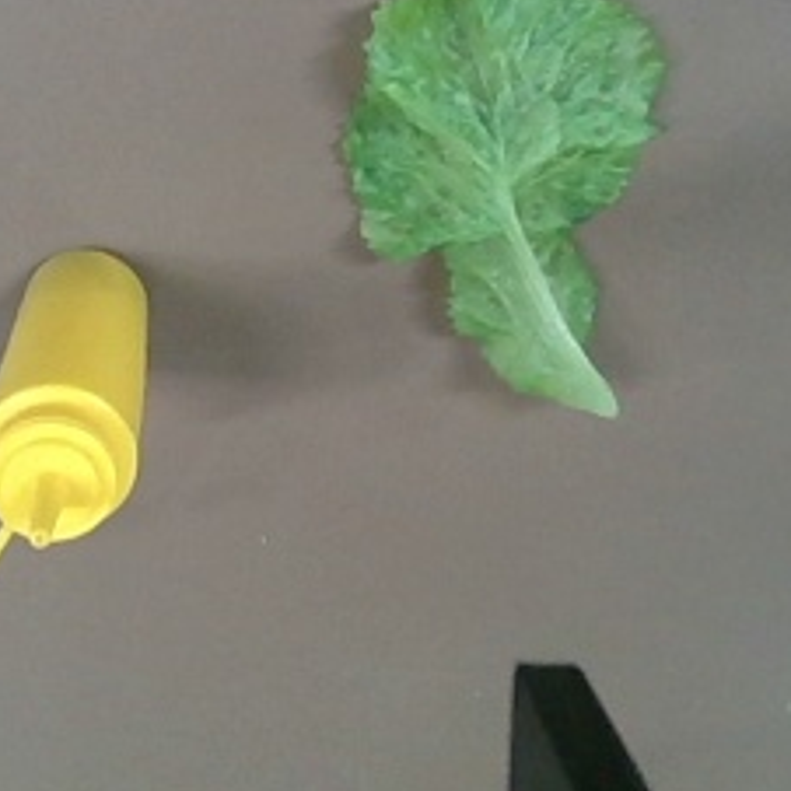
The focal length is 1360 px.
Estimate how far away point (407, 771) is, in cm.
59.1
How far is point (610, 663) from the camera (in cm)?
57.5
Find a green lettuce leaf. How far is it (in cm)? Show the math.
Position in the image: (498, 127)
Edges: (349, 156), (616, 196)
Size in pixels = sqrt((616 - 349)**2 + (196 - 156)**2) = 270 px
True size ~ 10.1 cm
Depth = focal length * true size / size in pixels = 1360 * 10.1 / 270 = 50.9 cm
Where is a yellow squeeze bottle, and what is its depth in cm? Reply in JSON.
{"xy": [54, 442], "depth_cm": 38.2}
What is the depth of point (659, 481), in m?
0.551
